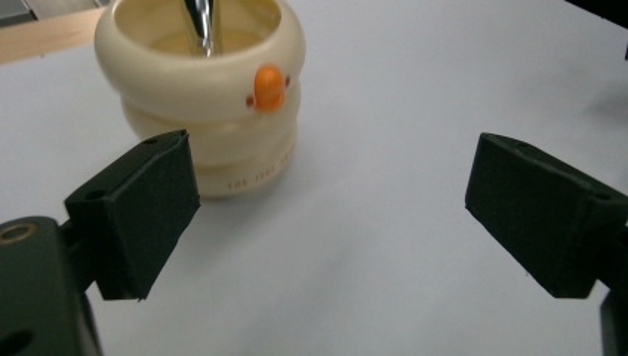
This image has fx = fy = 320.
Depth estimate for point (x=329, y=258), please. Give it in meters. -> about 0.193 meters
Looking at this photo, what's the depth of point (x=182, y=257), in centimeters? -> about 18.4 centimeters
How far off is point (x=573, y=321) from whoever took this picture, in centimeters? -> about 18.7 centimeters
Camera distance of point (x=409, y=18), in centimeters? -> about 37.5 centimeters
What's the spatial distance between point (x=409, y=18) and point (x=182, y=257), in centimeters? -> about 35.4 centimeters
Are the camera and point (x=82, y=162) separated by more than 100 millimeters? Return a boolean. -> true
